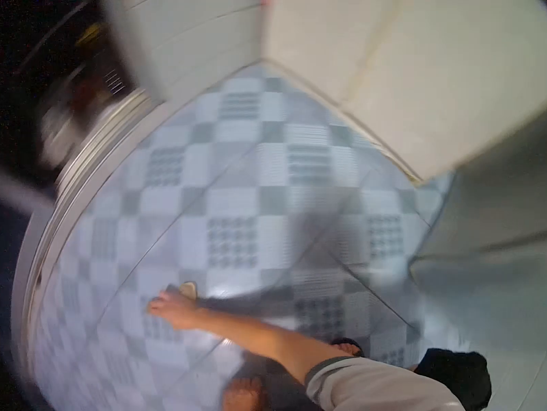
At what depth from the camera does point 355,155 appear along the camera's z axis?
0.599m

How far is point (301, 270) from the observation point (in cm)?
51.3

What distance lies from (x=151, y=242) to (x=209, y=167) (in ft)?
0.878

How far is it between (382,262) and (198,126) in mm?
700

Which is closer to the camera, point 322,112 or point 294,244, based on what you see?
point 294,244

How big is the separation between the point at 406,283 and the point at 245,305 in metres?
0.474

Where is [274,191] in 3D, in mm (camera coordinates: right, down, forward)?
(2, -37, 565)

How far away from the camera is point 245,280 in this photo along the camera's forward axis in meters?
0.494

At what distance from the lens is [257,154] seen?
0.596m

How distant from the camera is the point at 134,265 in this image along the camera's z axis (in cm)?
48.6

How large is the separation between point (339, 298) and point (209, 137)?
59.4 cm

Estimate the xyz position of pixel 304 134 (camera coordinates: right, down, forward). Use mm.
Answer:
(93, -218, 617)

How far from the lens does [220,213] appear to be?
547 mm

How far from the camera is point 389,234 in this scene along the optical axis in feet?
1.838

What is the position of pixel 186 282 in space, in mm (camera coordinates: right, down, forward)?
(-229, 194, 485)

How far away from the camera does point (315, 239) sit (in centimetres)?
54.2

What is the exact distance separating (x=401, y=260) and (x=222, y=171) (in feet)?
1.947

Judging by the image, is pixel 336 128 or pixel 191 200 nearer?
pixel 191 200

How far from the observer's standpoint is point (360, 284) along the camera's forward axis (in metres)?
0.514

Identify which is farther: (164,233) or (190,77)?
(190,77)

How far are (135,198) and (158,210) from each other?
90mm
